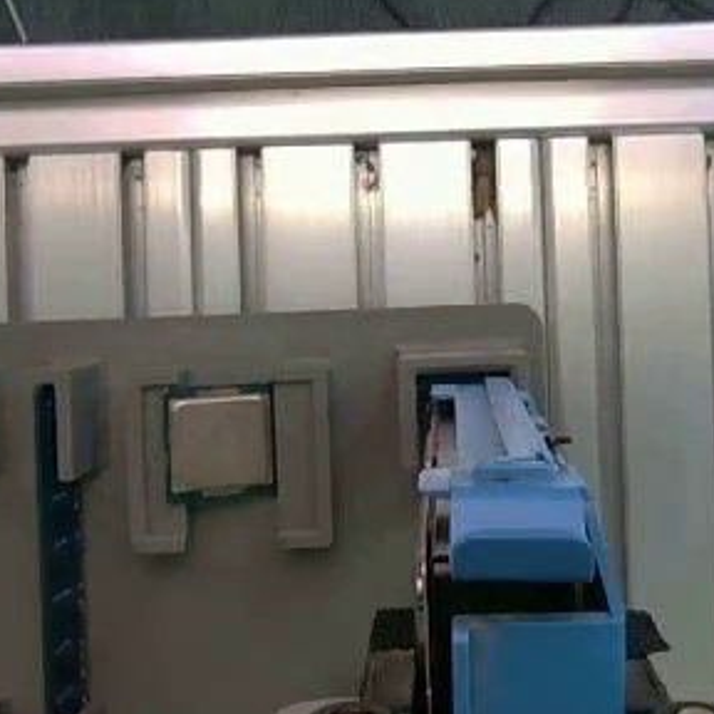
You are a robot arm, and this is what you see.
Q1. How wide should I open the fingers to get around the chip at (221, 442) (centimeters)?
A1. 3

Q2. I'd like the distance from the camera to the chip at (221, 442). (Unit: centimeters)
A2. 32

